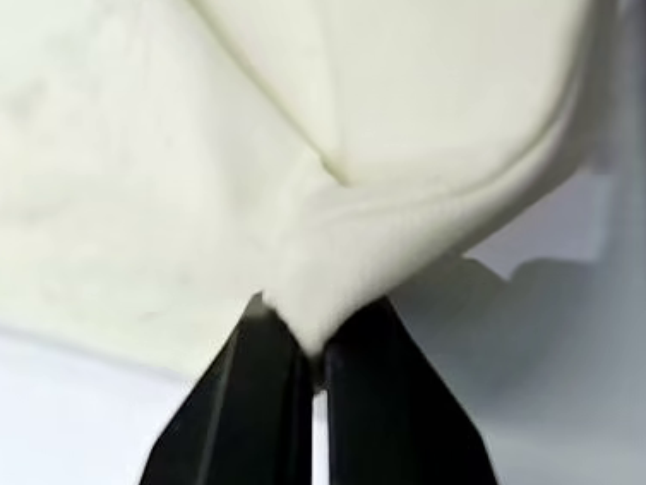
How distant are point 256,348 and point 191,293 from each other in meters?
0.056

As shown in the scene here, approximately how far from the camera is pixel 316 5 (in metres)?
0.117

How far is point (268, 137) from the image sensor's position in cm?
11.4

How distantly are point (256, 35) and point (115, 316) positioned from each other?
7.7cm

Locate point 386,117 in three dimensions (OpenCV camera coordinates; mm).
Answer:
(12, -24, 101)

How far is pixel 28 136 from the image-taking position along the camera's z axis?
160 mm

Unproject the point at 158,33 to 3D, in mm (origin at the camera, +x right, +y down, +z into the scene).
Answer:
(-41, -52, 138)

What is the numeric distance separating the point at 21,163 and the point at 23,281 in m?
0.035

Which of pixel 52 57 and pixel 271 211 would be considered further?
pixel 52 57

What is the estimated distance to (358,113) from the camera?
10.4 centimetres

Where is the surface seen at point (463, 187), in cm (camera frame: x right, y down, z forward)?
(2.3, -0.9, 8.4)

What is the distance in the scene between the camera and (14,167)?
0.162 m

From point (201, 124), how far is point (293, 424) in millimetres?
79

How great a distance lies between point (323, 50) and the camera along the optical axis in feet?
0.369

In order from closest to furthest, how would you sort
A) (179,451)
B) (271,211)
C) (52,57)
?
(179,451), (271,211), (52,57)

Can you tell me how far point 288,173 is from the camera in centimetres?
10.9

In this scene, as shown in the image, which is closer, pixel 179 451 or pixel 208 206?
pixel 179 451

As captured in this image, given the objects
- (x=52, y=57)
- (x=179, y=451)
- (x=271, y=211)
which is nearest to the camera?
(x=179, y=451)

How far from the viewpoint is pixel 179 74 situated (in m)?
0.128

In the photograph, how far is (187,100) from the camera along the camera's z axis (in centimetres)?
12.4

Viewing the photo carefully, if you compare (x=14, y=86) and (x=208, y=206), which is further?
(x=14, y=86)

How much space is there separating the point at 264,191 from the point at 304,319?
46 mm

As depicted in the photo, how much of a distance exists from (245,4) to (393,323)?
0.095m
